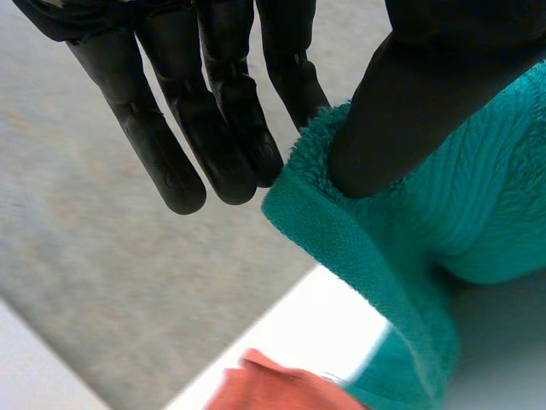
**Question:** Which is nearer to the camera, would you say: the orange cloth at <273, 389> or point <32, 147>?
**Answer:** The orange cloth at <273, 389>.

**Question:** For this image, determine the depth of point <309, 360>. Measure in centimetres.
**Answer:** 46.2 cm.

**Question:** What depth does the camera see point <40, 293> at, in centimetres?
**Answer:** 60.4 cm.

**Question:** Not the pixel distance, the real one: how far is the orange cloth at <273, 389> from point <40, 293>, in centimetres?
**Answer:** 47.6 cm.

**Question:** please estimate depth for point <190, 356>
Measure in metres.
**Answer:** 0.668 m.

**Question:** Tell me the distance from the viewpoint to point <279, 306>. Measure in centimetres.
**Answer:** 68.6 cm.

